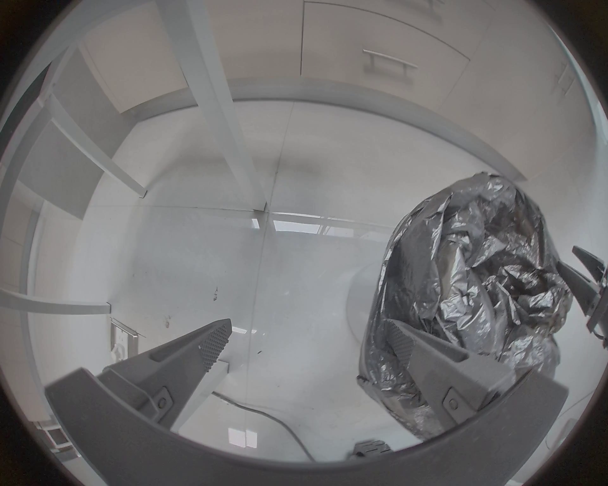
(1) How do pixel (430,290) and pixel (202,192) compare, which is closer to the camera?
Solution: pixel (430,290)
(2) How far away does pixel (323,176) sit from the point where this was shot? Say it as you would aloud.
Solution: thirty-seven centimetres
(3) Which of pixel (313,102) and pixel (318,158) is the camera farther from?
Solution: pixel (313,102)
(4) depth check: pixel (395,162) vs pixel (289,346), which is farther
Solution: pixel (395,162)
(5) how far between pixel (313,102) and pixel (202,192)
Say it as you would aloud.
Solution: forty-eight centimetres
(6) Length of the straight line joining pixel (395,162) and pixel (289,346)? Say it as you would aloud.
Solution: fifty-three centimetres
